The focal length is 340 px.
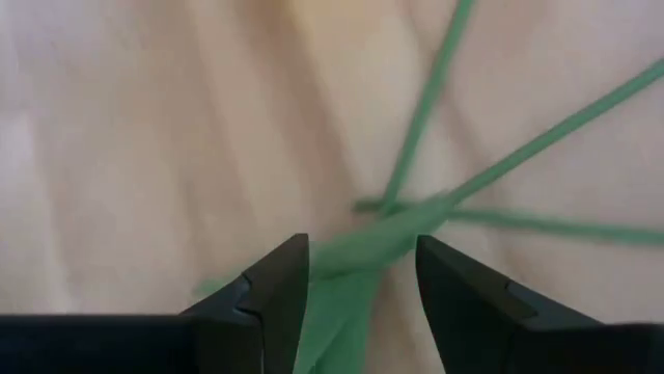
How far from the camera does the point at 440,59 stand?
13.4 cm

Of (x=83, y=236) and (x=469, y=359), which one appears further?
(x=83, y=236)

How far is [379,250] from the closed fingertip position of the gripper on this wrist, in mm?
19

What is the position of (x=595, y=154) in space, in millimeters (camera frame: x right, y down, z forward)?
(94, -12, 120)

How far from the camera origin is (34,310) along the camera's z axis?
0.15 m

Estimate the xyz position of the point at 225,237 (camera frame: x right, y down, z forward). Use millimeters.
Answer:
(-46, 21, 141)

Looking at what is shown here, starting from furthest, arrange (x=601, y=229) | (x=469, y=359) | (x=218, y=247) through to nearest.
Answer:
(x=218, y=247) → (x=601, y=229) → (x=469, y=359)

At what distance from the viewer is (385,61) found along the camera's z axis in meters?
0.14

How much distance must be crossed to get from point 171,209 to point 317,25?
0.337 feet

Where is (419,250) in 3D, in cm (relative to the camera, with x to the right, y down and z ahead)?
(2.6, 1.9, 10.2)

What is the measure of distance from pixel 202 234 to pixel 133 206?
3.7 centimetres

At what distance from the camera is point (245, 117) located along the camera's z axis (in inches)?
5.74

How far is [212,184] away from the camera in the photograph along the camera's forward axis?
0.475ft

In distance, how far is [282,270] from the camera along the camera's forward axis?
0.08m

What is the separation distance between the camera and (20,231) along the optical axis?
0.16m

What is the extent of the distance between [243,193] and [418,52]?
93mm

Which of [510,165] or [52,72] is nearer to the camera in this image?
[510,165]

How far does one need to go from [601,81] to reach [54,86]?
0.24 meters

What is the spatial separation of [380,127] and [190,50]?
0.316 feet

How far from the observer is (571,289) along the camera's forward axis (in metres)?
0.12

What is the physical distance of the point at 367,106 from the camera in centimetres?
13.7

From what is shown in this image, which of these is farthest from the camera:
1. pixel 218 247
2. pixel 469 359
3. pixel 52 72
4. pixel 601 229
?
pixel 52 72

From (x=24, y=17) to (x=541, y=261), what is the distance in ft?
0.89

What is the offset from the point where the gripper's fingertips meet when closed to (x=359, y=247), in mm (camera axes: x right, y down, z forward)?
(-1, 4, 18)

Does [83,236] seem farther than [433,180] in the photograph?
Yes

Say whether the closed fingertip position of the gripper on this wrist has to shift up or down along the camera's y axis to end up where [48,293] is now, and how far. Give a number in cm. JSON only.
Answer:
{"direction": "down", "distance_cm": 3.0}

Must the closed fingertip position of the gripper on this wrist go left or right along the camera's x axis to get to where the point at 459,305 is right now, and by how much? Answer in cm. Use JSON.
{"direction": "right", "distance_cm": 1.8}
